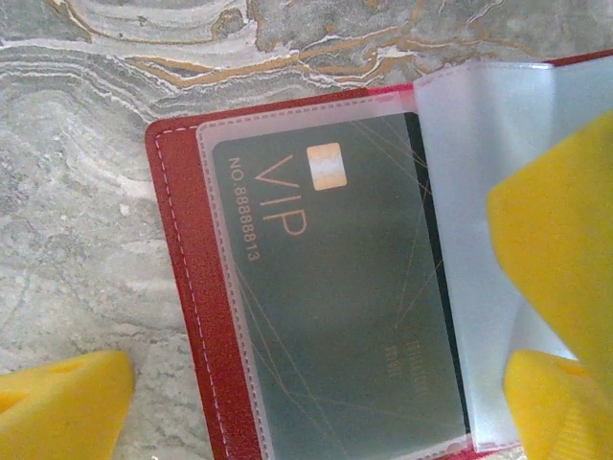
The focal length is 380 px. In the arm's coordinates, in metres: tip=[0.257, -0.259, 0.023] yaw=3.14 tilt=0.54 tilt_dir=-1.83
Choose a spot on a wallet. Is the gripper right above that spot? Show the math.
Wallet: at (350, 304)
Spot straight below the gripper: (316, 372)
Error right in the image ~ 0.008 m
Error up in the image ~ 0.016 m
Image right, in the arm's axes = (cos(yaw), sin(yaw)) = (cos(3.14), sin(3.14)) = (-1.000, 0.002)
Image up, in the arm's axes = (-sin(yaw), cos(yaw)) = (-0.002, -1.000)
Move = error right * image right + error up * image up = 0.008 * (-1.000, 0.002) + 0.016 * (-0.002, -1.000) = (-0.008, -0.016) m
New position = tip + move = (0.257, -0.259) + (-0.008, -0.016) = (0.249, -0.275) m
Length of the move = sqrt((-0.008)**2 + (-0.016)**2) = 0.018 m
Lined up (within 0.02 m)? 0.018 < 0.02, so yes
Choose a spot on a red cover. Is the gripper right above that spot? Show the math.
Red cover: at (173, 153)
Spot straight below the gripper: (316, 372)
Error right in the image ~ -0.035 m
Error up in the image ~ 0.053 m
Image right, in the arm's axes = (cos(yaw), sin(yaw)) = (cos(3.14), sin(3.14)) = (-1.000, 0.002)
Image up, in the arm's axes = (-sin(yaw), cos(yaw)) = (-0.002, -1.000)
Move = error right * image right + error up * image up = -0.035 * (-1.000, 0.002) + 0.053 * (-0.002, -1.000) = (0.035, -0.053) m
New position = tip + move = (0.257, -0.259) + (0.035, -0.053) = (0.292, -0.312) m
Length of the move = sqrt(0.035**2 + (-0.053)**2) = 0.064 m
Lined up (within 0.02 m)? 0.064 >= 0.02, so no
